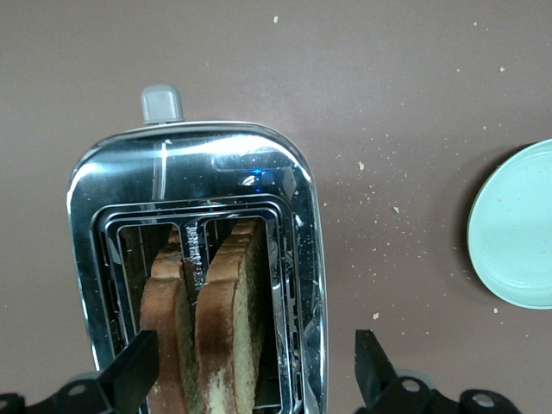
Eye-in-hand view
I want a half-size crop that excludes the toaster at column 191, row 177. Which half do I discard, right or left? -> left
When a scanner sweeps this picture from top to bottom, does it reach the toaster at column 191, row 177 later than the slice at column 233, row 299? -> no
Discarding the one that sits lower in the picture, which of the toaster at column 191, row 177 or the slice at column 233, row 299 is kept? -> the toaster
